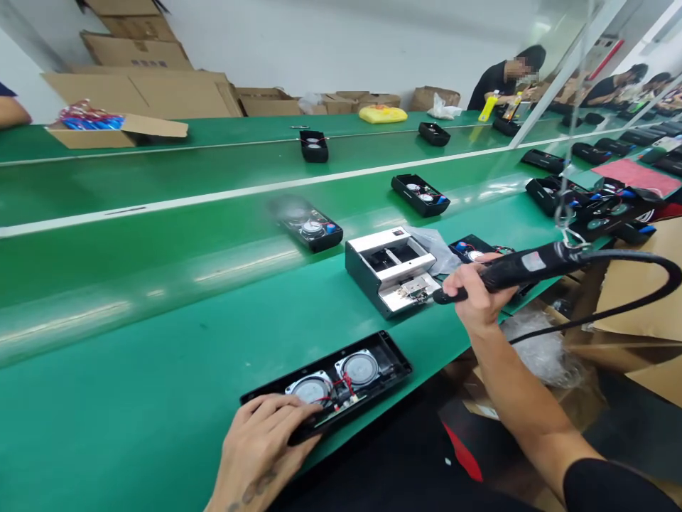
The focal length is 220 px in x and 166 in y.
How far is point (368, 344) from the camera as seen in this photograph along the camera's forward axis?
15.97 inches

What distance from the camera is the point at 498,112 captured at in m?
1.565

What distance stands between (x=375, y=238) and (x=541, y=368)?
92.9cm

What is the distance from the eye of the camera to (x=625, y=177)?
0.849 meters

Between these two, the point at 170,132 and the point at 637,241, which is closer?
the point at 637,241

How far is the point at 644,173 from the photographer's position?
945 millimetres

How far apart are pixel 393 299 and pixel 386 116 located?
1.438m

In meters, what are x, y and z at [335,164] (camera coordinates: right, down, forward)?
(-0.016, -0.521, 0.986)

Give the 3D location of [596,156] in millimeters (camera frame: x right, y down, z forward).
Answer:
(1446, -761, 981)

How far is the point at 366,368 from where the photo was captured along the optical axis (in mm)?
355

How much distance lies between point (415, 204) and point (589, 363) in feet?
3.274

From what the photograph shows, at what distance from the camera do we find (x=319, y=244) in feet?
1.899

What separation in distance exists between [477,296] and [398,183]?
63.4cm

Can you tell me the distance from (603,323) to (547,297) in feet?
1.322

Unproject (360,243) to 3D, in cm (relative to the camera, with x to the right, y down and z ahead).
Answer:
(3.8, -3.0, 41.2)

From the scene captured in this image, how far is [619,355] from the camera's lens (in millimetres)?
528

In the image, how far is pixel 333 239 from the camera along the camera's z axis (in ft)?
1.927

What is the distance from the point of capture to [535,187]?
72.4 cm

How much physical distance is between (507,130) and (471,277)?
1930 mm
